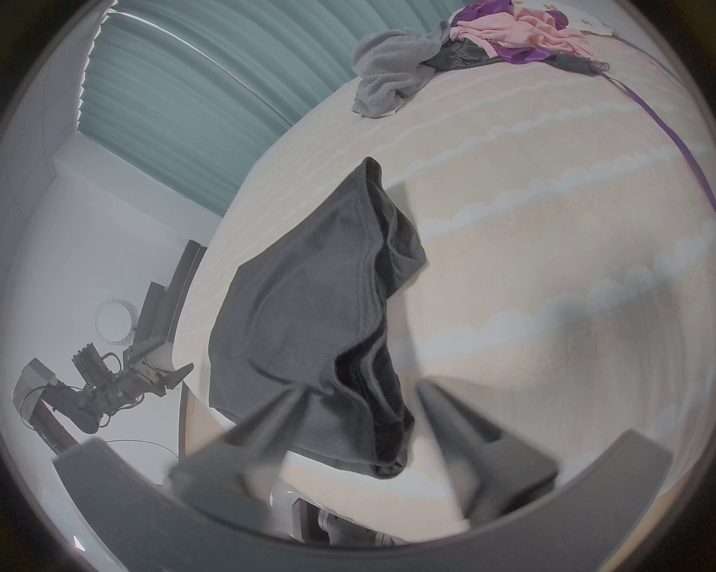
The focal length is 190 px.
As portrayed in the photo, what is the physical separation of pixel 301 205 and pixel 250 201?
0.423 m

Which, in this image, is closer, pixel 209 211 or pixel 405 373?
pixel 405 373

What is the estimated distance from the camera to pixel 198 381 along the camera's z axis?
1.027 feet

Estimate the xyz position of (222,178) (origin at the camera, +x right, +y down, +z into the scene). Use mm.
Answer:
(-1432, -1147, 1635)

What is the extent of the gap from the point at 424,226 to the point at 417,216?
1.2 centimetres

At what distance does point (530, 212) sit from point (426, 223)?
0.069m

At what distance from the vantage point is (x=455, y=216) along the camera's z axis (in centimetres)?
11.9

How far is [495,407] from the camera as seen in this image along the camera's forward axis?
0.228ft

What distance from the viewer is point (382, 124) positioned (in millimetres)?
236

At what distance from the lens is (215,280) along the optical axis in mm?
455

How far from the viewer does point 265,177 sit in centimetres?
59.4

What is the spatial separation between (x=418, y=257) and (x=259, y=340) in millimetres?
181

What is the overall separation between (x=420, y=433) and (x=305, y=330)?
0.383 feet

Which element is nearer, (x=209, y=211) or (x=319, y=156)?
(x=319, y=156)

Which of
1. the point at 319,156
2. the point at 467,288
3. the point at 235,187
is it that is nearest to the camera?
the point at 467,288

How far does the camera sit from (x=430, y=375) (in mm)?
94

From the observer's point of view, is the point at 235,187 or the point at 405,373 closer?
the point at 405,373

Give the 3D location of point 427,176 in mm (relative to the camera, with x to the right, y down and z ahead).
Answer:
(59, -93, 147)

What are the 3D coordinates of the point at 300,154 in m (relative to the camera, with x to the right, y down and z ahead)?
(-0.150, -0.343, 0.433)

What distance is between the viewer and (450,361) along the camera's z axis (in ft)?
0.298

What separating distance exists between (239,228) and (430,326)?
1.882 ft

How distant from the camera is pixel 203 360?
325 millimetres

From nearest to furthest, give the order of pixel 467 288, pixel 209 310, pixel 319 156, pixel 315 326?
pixel 467 288 < pixel 315 326 < pixel 319 156 < pixel 209 310
